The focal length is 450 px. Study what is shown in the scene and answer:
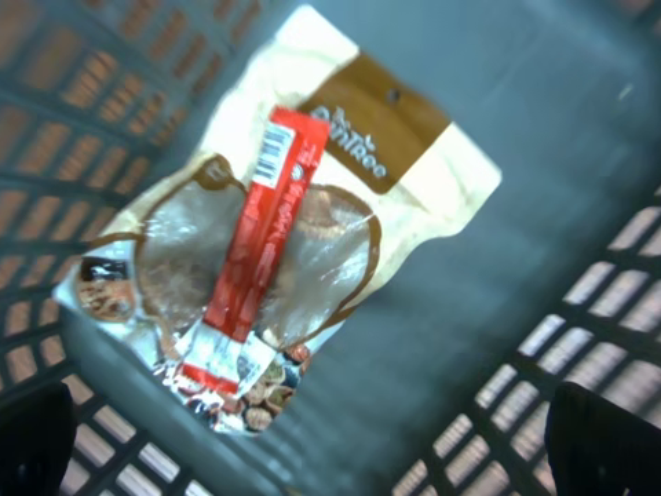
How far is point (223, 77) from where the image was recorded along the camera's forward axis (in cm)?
25.8

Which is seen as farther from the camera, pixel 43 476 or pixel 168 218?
pixel 168 218

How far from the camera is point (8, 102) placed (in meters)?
0.156

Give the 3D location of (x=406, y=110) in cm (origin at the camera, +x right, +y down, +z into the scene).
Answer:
(4.3, -7.7, 25.6)

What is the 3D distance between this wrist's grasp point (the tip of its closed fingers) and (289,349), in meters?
0.165

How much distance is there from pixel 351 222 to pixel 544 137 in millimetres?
122

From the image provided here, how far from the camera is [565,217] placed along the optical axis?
0.864ft

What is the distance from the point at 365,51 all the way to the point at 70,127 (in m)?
0.166

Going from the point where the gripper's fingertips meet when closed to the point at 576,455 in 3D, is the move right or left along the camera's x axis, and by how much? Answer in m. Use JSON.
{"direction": "right", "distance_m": 0.049}

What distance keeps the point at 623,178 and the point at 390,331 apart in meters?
0.157

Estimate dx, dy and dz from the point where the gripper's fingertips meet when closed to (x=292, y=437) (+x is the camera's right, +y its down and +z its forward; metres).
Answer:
(-0.017, 0.085, 0.185)

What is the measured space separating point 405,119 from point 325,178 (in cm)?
5.8

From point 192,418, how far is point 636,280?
0.851ft

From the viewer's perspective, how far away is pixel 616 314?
0.688ft

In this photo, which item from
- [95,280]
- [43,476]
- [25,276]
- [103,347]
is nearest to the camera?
[43,476]

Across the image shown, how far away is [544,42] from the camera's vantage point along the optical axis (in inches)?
10.21

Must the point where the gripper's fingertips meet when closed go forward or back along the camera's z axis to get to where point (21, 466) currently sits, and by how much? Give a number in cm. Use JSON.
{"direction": "back", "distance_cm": 1.9}

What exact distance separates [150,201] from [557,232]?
0.235 m

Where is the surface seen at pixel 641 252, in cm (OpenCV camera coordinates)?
(14.9, 0.2, 22.3)

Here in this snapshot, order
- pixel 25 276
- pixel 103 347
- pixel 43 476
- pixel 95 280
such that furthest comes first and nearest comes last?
pixel 103 347 > pixel 95 280 > pixel 25 276 > pixel 43 476

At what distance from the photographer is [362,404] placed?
27.6cm

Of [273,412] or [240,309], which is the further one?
[273,412]

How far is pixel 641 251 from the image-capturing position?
22.4cm

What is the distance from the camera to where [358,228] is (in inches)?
9.70

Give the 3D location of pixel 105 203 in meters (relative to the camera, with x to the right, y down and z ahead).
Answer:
(-0.127, -0.025, 0.245)

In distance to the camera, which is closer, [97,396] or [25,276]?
[25,276]

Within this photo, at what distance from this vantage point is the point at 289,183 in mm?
236
